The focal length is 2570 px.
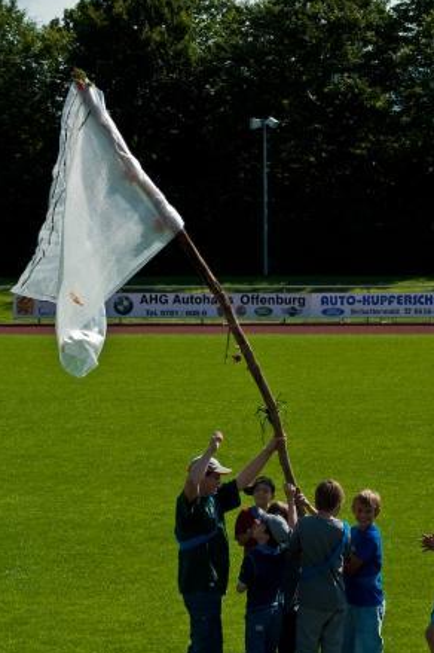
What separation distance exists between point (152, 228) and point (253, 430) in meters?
26.5

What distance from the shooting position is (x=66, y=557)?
26763 mm

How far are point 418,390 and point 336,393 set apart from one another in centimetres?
171

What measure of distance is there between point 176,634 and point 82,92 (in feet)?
23.6

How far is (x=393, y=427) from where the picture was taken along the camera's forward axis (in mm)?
41963

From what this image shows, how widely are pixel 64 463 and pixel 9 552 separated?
9.58 m

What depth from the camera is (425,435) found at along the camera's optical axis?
40.4 metres

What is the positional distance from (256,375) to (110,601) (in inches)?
301

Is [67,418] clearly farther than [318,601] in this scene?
Yes

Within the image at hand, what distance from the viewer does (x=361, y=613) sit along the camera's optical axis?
59.0 ft

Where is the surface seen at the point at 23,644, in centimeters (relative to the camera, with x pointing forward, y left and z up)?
(2120, 160, -262)

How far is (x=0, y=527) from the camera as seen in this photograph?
2922cm

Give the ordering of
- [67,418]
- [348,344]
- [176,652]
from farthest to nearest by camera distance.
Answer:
[348,344]
[67,418]
[176,652]

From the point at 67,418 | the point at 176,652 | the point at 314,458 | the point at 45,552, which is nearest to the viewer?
the point at 176,652

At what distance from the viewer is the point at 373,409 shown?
4576 centimetres

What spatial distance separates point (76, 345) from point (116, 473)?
65.4 ft

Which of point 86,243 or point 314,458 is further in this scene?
point 314,458

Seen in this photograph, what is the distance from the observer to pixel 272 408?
16.6 meters

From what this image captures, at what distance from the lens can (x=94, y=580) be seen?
24991 mm

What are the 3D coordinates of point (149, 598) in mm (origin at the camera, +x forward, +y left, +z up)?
(23789, 626, -2517)

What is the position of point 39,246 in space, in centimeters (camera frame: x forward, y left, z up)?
(1648, 114, 51)

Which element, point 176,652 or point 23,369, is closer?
point 176,652

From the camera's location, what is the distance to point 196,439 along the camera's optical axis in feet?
132
